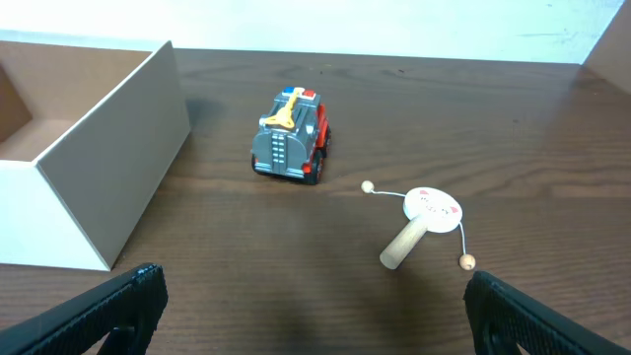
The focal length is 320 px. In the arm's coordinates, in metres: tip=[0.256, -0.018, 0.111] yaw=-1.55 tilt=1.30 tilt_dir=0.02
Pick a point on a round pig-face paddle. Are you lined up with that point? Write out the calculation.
Round pig-face paddle: pixel (432, 210)
Where the gripper would land, going straight down: below the picture
Error right in the picture ≈ 0.102 m
Error up in the picture ≈ 0.140 m
Picture right, in the arm's axes = (cos(yaw), sin(yaw)) = (cos(-1.55), sin(-1.55)) = (0.021, -1.000)
Picture up, in the arm's axes = (-sin(yaw), cos(yaw)) = (1.000, 0.021)
Move = error right * picture right + error up * picture up = 0.102 * (0.021, -1.000) + 0.140 * (1.000, 0.021) = (0.142, -0.099) m
New position = tip + move = (0.256, -0.018) + (0.142, -0.099) = (0.398, -0.117) m
Length of the move = sqrt(0.142^2 + (-0.099)^2) = 0.173 m
Lined up (within 0.02 m)? 0.173 >= 0.02, so no
